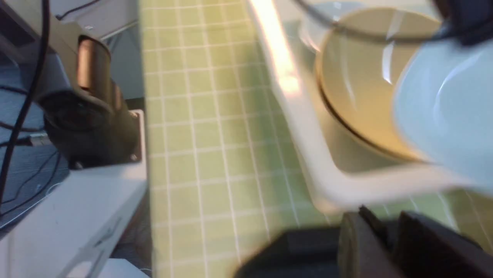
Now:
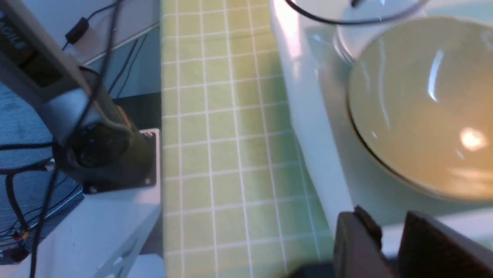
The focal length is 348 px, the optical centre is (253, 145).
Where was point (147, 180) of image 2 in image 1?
[133, 156]
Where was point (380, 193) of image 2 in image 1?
[349, 164]
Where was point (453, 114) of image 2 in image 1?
hidden
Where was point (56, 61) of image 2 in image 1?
moved
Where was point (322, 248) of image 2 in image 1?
[301, 216]
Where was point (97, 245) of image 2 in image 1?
[79, 225]
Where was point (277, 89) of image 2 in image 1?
[253, 75]
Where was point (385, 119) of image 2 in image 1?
[352, 98]
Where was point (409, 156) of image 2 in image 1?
[374, 129]
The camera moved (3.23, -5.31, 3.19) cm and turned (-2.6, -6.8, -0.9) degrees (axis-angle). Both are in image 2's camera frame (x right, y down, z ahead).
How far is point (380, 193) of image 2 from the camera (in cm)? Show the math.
In image 1: (349, 164)
Lens distortion: small
Corrected for the turn = (349, 164) rotated by (2.6, 6.8, 0.9) degrees = (395, 151)
Shift in y = 151 − 193 = -42 px
Pixels from centre = 151 − 145 = 6 px
Depth = (focal length × move down − pixels from centre × move ahead) / shift = (348 × (-5.31) − 6 × 3.19) / (-42) = (-1847.88 − 19.14) / (-42) = -1867.02 / (-42) = 44.5 cm
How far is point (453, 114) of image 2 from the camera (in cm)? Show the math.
In image 1: hidden, so can't triangulate
Estimated depth ≈ 43.2 cm
